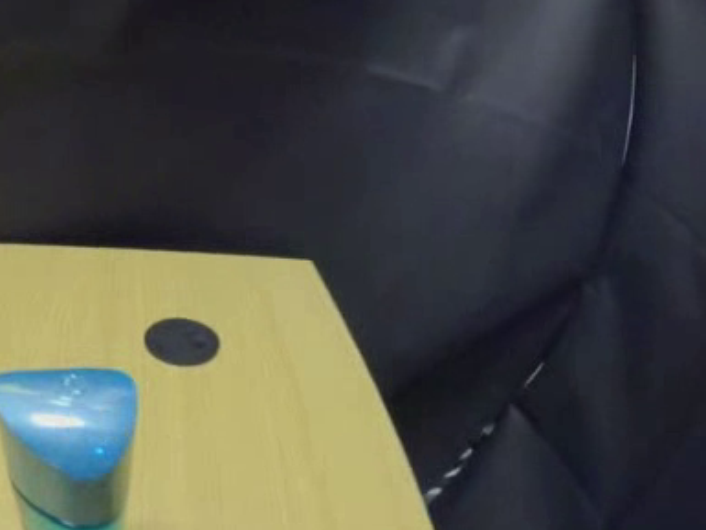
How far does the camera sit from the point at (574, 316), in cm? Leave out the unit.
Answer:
83.1
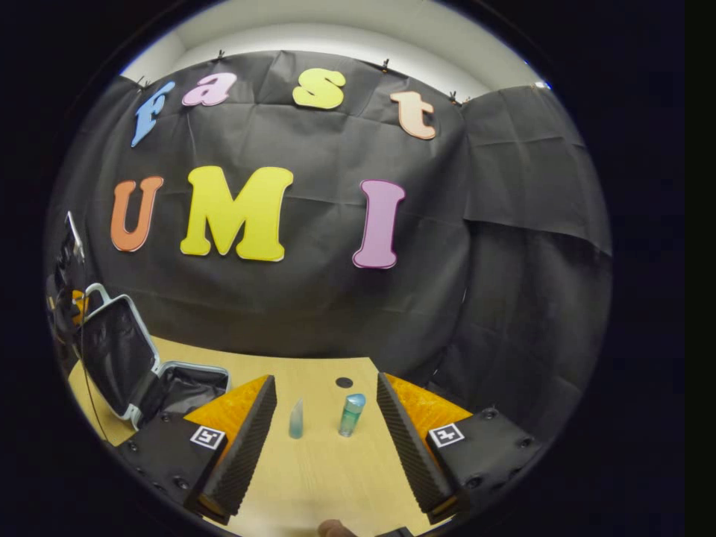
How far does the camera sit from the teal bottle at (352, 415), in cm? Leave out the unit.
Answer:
42.7
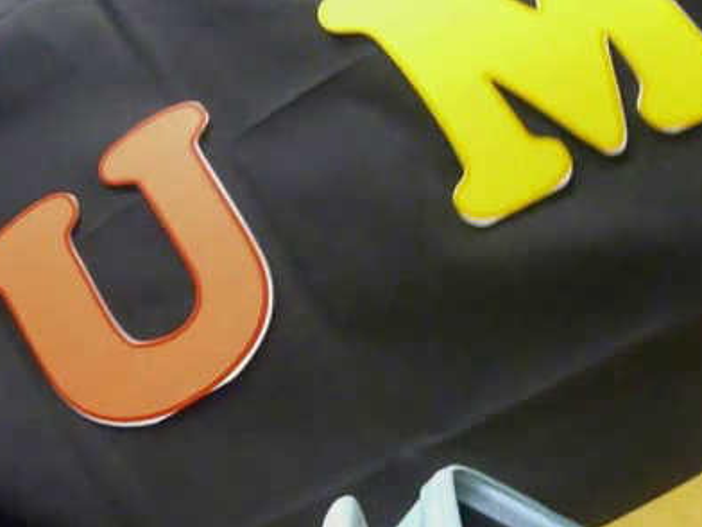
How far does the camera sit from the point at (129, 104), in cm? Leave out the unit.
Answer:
50.2
